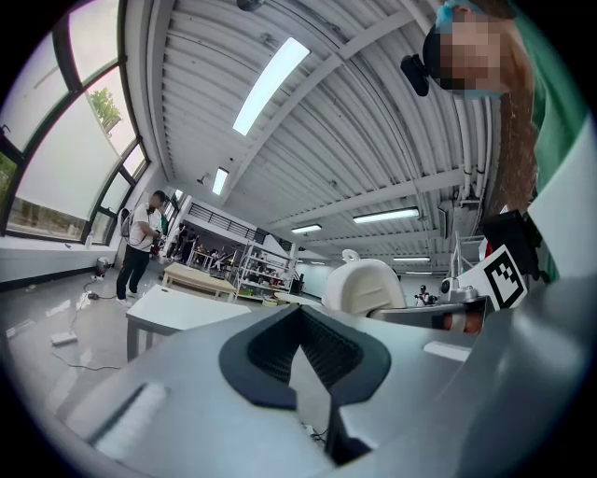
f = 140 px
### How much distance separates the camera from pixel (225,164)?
252.9 centimeters

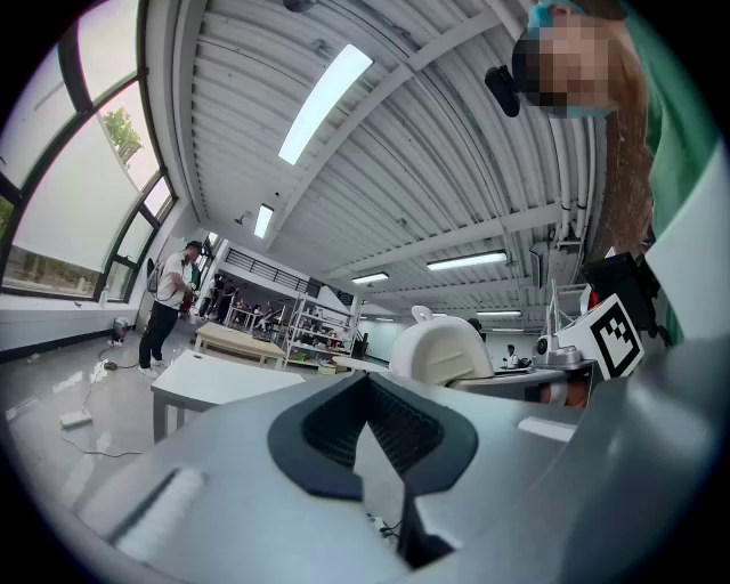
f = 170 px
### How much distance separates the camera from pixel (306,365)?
452.2 centimeters

